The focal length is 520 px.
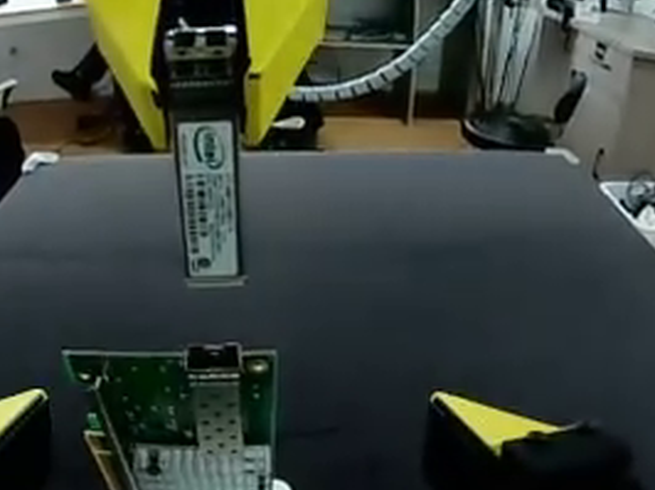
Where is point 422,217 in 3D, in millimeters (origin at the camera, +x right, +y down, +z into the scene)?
(92, -25, 496)

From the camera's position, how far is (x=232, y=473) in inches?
7.05

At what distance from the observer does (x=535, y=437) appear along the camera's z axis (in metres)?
0.09

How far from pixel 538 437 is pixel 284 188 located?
0.46 meters

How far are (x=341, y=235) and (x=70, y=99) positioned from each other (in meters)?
2.95

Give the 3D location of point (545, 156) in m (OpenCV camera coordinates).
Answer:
(0.286, -0.109, 0.625)

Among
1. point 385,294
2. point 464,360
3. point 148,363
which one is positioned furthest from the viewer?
point 385,294

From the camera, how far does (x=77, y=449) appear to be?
0.26 m

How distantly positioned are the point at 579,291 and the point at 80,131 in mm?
2610

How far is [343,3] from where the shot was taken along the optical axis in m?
2.56

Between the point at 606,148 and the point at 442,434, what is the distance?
1963 millimetres

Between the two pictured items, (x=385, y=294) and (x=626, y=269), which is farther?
(x=626, y=269)

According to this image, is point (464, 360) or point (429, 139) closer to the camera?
point (464, 360)

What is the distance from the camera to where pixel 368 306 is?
0.39 meters

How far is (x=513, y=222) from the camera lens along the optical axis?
495 mm

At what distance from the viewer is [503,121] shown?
1.70 meters

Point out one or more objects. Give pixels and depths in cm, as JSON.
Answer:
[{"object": "green board", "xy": [176, 434], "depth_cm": 16.3}, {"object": "slim silver optical module", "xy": [212, 173], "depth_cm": 11.0}]

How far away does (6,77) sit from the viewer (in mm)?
2655
